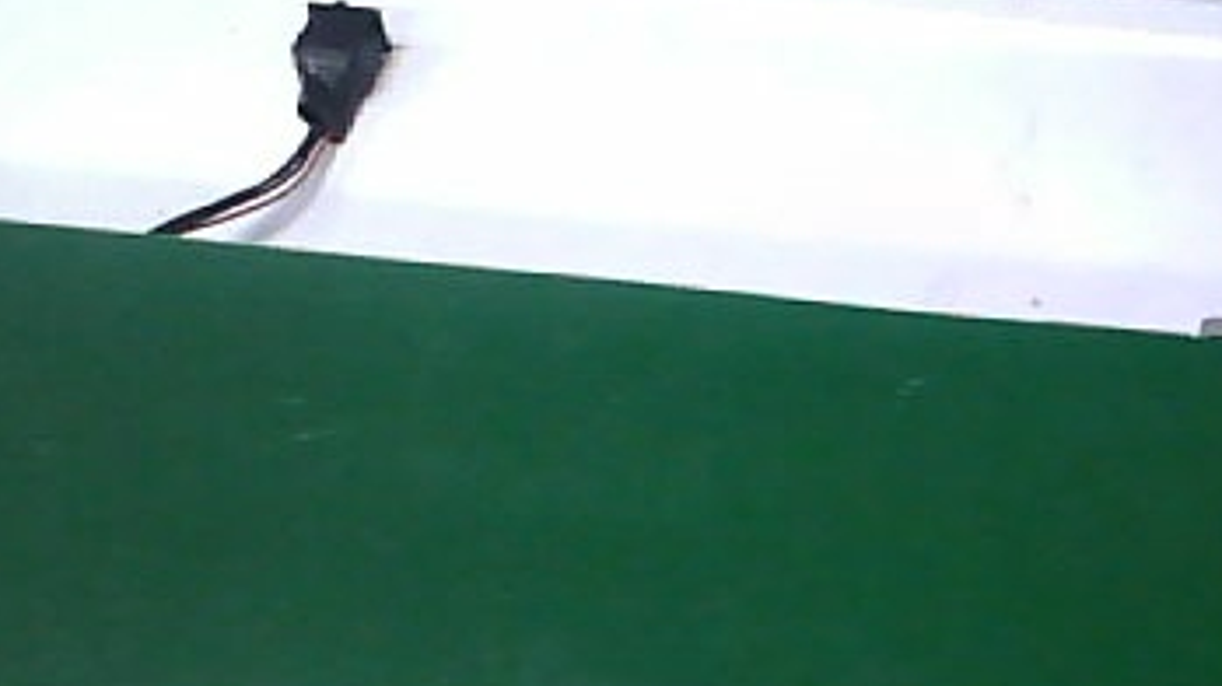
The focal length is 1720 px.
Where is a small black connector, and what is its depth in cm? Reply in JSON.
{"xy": [344, 47], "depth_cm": 47.1}
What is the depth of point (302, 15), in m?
0.497
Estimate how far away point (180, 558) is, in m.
0.323
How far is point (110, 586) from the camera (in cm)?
32.0
